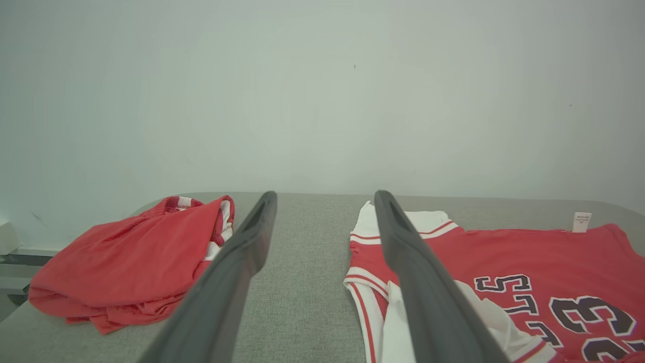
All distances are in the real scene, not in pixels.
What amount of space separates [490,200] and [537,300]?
11.36 inches

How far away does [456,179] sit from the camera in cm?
65.2

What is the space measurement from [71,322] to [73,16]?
2.040ft

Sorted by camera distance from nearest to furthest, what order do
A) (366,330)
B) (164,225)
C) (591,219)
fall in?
(366,330) < (164,225) < (591,219)

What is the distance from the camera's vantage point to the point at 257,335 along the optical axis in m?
0.215

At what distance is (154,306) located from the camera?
0.216 metres

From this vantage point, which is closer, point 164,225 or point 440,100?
point 164,225

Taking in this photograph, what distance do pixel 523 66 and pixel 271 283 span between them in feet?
2.352

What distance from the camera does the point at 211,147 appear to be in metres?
0.583

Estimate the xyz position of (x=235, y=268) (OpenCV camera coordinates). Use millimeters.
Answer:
(-26, 23, 71)

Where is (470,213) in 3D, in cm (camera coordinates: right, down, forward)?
(26.1, 3.8, 43.1)

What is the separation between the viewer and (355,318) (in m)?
0.232

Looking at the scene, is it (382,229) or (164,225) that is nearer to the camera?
(382,229)

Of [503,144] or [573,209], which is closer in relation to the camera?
[573,209]

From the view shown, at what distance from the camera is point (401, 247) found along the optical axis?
0.267 ft

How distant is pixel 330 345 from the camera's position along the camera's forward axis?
21.0 cm

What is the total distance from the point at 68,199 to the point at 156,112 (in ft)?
1.208

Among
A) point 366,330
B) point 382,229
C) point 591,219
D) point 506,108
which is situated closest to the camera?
point 382,229

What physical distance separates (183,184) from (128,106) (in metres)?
0.213

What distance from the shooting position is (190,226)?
28.2cm

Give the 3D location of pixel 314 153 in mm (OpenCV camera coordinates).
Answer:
(-24, -96, 602)

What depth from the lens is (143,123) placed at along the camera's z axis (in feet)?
1.817

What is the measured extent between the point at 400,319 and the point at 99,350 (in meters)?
0.266
